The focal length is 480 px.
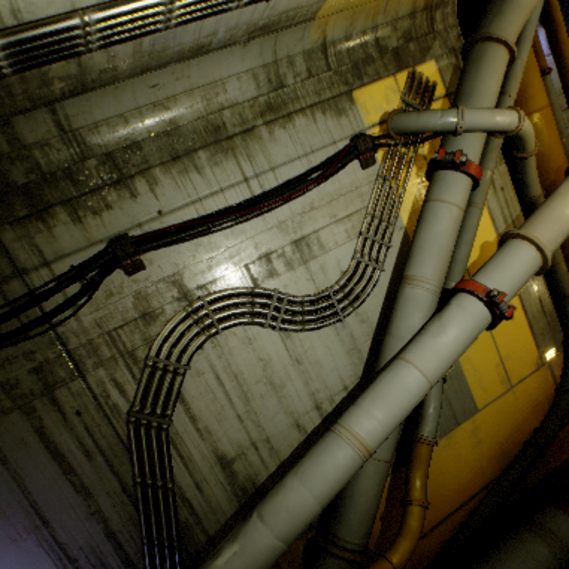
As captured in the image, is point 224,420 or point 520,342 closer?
point 224,420

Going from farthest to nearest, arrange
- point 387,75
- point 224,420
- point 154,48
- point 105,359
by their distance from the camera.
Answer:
point 387,75, point 224,420, point 105,359, point 154,48

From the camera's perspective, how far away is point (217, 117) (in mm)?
5445

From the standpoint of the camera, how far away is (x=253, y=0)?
415cm

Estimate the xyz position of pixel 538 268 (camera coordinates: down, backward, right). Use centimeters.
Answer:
(-16, -531, 289)

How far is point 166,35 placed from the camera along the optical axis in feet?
14.1

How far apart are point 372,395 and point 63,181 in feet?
12.0

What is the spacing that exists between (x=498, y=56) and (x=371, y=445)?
185 inches

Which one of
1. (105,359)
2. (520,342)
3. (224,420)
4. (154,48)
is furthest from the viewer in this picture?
(520,342)

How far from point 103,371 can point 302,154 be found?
324cm

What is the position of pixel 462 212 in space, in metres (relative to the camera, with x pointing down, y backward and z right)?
(-0.80, -5.57, 2.08)

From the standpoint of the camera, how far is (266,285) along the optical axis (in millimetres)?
5505

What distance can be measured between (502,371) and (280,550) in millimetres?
4148

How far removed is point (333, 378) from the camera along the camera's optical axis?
5703 mm

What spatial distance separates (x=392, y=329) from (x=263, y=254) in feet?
5.54

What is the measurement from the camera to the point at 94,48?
3758mm

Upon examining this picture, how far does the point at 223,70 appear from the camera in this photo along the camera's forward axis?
533cm

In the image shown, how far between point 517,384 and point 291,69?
513cm

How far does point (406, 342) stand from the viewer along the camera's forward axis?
5232mm

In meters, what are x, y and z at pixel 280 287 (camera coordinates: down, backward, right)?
(0.07, -5.56, -0.04)

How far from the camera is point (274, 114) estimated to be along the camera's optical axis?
5654 mm

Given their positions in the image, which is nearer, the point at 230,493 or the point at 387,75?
the point at 230,493

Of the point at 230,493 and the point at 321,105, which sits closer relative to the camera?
the point at 230,493
